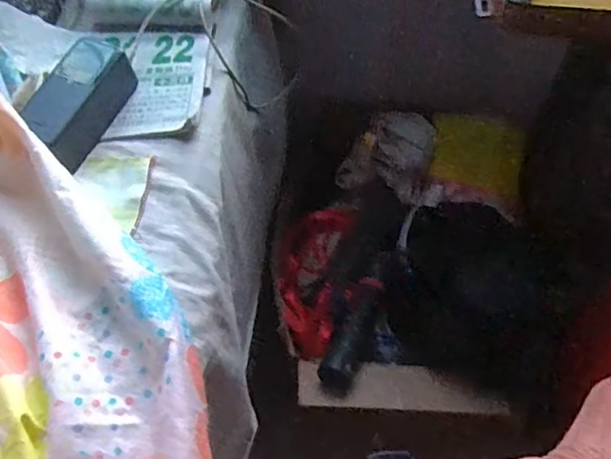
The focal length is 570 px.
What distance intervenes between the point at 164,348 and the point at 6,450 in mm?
118

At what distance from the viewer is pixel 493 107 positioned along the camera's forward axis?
812mm

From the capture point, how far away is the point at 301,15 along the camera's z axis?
0.818 meters

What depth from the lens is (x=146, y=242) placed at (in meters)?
0.493

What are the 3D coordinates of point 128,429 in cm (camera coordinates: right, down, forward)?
(-12.7, 14.4, 41.1)

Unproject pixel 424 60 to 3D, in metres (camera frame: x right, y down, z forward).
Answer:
(0.174, -0.246, 0.836)

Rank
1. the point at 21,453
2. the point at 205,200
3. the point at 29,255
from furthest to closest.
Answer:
the point at 205,200, the point at 29,255, the point at 21,453

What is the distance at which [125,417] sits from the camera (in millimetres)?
414

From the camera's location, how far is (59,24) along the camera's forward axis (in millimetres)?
649

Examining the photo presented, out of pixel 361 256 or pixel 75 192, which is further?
pixel 361 256

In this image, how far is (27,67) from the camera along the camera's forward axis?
61.4 centimetres

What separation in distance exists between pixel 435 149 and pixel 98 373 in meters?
0.596

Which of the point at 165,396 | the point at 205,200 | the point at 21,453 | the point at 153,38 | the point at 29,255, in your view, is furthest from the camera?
the point at 153,38

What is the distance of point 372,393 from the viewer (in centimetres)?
71.9

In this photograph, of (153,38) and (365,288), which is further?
(365,288)

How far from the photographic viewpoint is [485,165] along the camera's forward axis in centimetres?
82.3

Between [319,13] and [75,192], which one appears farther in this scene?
[319,13]

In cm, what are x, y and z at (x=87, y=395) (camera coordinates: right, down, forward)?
(-15.4, 11.7, 40.5)

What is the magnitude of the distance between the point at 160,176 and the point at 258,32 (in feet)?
1.118

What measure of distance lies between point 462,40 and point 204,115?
1.439 ft

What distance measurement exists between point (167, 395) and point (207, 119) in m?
0.270

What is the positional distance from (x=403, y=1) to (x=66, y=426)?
696mm

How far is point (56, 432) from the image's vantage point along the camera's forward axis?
38.6cm
